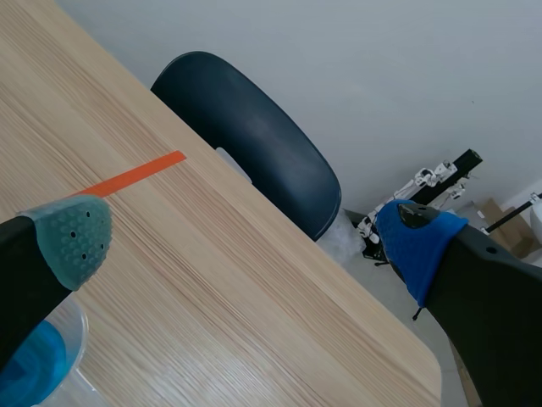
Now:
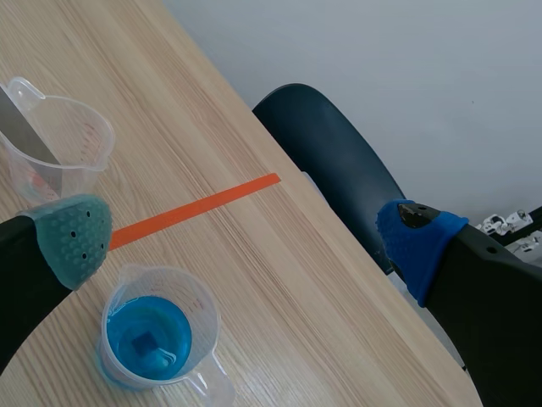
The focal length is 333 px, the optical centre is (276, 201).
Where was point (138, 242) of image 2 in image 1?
out of view
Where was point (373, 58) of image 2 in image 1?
[285, 22]
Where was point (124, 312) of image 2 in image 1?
out of view
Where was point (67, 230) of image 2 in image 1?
on the gripper
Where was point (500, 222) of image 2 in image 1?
[430, 174]
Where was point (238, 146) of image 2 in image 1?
[131, 125]
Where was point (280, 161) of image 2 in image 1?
[185, 137]
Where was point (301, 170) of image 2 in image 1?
[212, 144]
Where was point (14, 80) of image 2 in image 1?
out of view
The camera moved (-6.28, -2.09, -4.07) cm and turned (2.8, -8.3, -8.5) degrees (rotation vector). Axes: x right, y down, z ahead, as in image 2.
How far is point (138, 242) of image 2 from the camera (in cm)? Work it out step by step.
Match in image 1: out of view, so can't triangulate
Depth ≈ 38.0 cm
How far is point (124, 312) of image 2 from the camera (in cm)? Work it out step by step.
Match in image 1: out of view, so can't triangulate
Depth ≈ 31.1 cm
